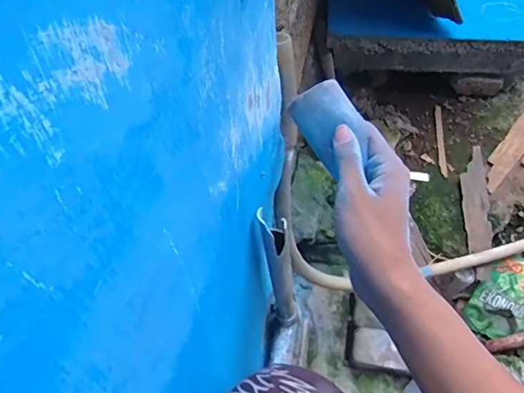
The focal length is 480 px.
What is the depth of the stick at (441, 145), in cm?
88.7
